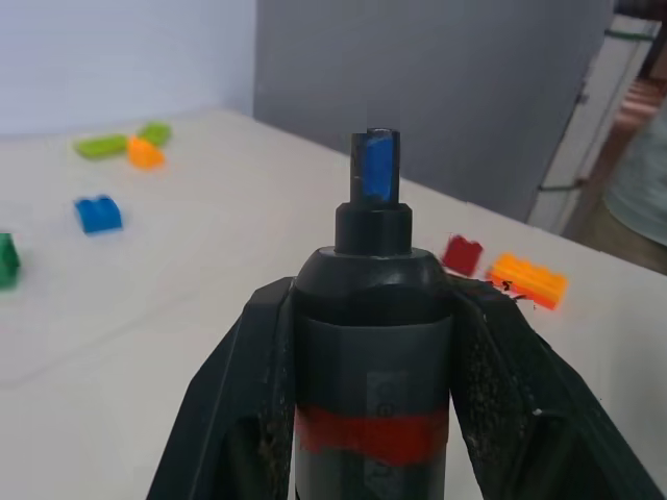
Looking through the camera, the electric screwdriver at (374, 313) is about 0.08 m away.
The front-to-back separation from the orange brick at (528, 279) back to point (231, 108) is 0.39 m.
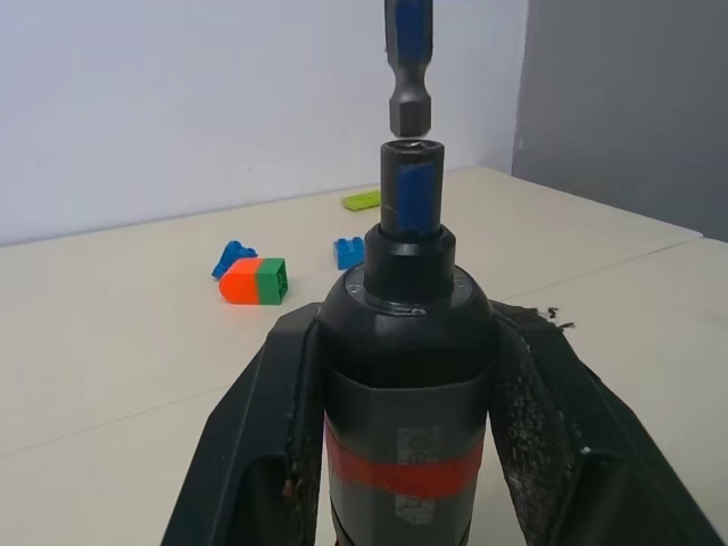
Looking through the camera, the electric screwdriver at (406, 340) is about 0.07 m away.
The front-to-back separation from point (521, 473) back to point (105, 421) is 0.19 m.
